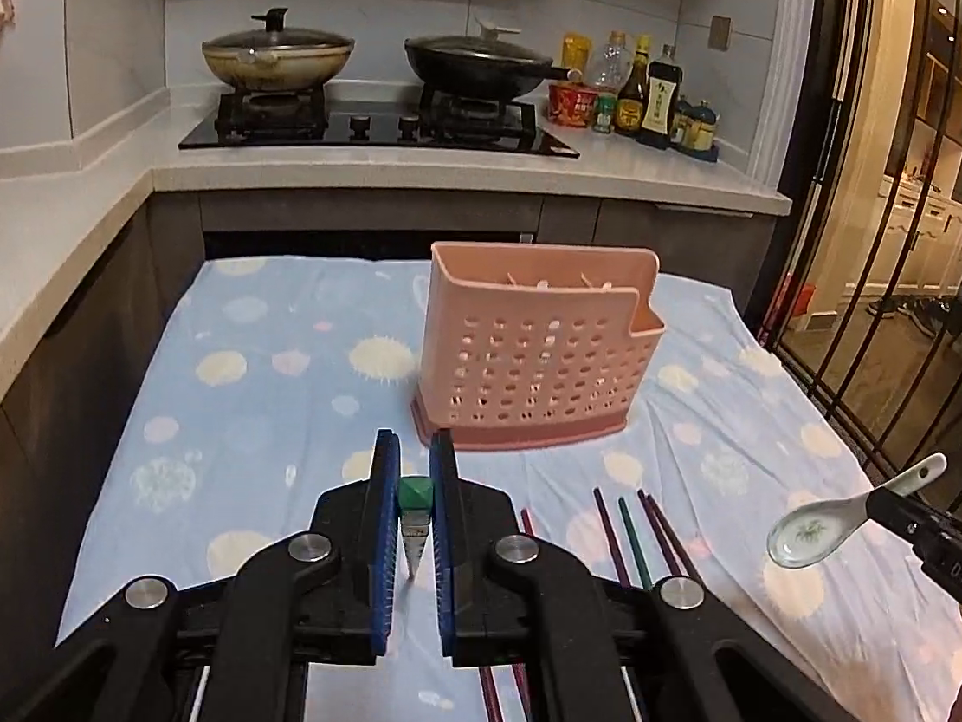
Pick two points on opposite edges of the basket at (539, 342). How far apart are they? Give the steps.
True size ~ 16.0 cm
Opposite edges: (535, 446), (544, 245)
Apparent size = sqrt((544 - 535)**2 + (446 - 245)**2) = 201 px
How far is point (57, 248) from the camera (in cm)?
51.4
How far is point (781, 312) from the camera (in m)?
1.098
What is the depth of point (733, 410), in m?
0.463
